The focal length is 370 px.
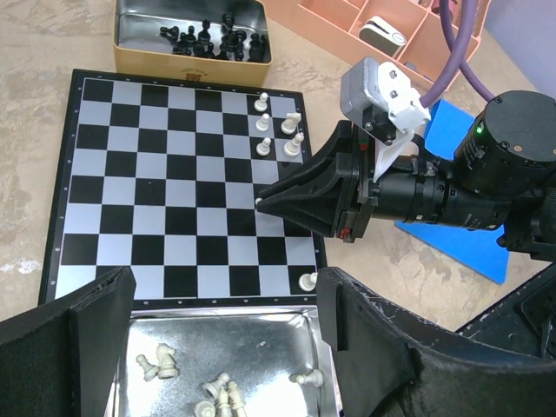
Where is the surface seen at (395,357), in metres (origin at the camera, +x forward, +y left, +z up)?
(0.079, -0.024, -0.031)

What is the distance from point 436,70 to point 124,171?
1.533 ft

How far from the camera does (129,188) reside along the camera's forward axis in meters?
0.378

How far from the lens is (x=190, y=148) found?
41.8 cm

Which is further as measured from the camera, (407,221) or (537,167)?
(407,221)

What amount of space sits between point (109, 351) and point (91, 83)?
387mm

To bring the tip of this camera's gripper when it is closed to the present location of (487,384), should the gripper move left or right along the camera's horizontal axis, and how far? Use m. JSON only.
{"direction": "right", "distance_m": 0.047}

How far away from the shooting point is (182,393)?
0.332 meters

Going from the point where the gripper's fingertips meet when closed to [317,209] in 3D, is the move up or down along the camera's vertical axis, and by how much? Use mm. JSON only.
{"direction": "up", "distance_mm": 25}

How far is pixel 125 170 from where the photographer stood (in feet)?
1.258

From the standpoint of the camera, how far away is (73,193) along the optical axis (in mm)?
358

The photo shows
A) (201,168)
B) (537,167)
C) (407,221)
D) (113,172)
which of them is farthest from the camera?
(201,168)

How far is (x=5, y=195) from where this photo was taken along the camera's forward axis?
353 mm

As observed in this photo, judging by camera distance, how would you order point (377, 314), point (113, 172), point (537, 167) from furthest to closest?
point (113, 172) → point (537, 167) → point (377, 314)

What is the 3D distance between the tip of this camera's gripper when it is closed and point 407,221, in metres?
0.214

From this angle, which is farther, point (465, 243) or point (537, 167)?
point (465, 243)

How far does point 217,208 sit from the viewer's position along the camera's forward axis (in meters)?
0.399

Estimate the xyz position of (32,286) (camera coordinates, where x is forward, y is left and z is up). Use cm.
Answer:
(33.0, 23.0, -7.3)

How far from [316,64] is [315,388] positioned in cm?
42.9

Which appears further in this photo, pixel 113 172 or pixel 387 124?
pixel 113 172

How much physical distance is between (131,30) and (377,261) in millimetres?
430

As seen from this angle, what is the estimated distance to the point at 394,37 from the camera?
54.2 cm

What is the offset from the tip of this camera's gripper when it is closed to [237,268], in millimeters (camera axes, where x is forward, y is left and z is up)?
(233, 23, -34)

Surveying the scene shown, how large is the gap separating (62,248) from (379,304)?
32.7cm

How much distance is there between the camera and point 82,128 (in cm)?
38.8

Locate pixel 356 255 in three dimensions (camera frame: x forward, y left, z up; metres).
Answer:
(0.446, -0.091, -0.056)

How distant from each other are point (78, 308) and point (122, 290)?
0.112ft
